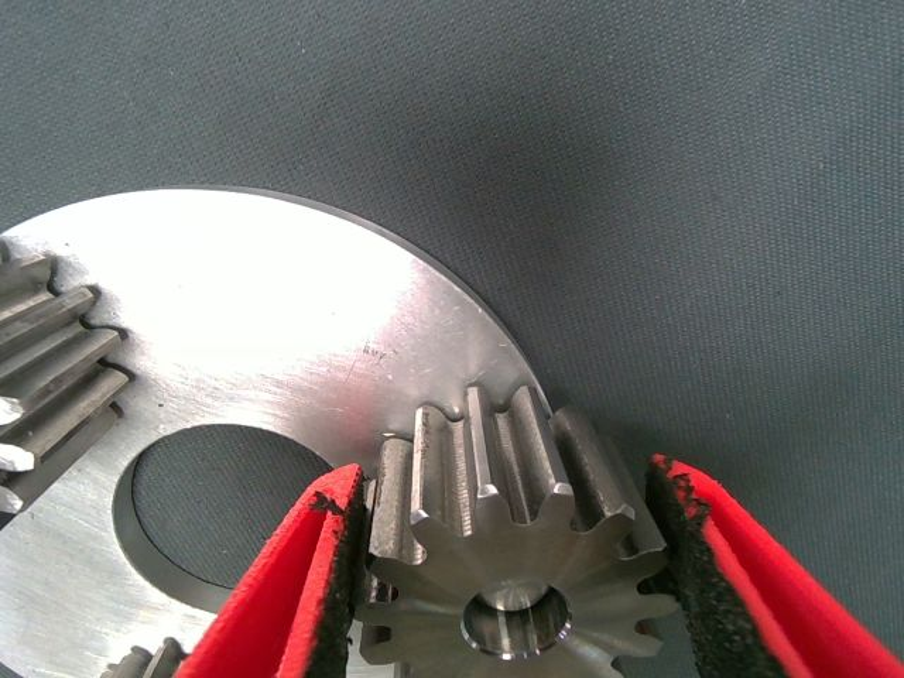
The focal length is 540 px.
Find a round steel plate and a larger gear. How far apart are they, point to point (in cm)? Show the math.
Round steel plate: pixel (283, 339), depth ≈ 9.8 cm
Larger gear: pixel (497, 530), depth ≈ 7.5 cm
Offset across the image ≈ 4.5 cm
Depth offset = 9.8 - 7.5 = 2.3 cm
Distance = sqrt(offset across the image^2 + depth offset^2) = sqrt(4.5^2 + 2.3^2) = 5.1 cm
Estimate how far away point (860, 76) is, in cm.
9.6
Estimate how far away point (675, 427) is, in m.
0.117
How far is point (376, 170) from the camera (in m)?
0.094
